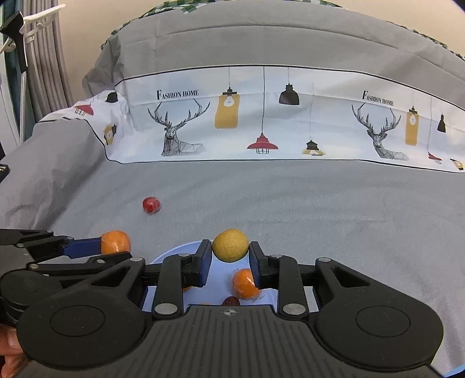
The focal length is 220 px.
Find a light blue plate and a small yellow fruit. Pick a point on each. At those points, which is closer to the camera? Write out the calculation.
Light blue plate: at (217, 289), depth ≈ 27.0 cm
Small yellow fruit: at (230, 246), depth ≈ 13.5 cm
Comparison: 13.5 < 27.0
Answer: small yellow fruit
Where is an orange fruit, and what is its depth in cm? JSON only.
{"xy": [115, 240], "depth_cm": 20.0}
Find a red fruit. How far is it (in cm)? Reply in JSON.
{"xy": [150, 203], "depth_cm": 38.4}
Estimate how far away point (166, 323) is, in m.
0.050
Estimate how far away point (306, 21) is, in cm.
44.2
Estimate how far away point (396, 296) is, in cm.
5.2
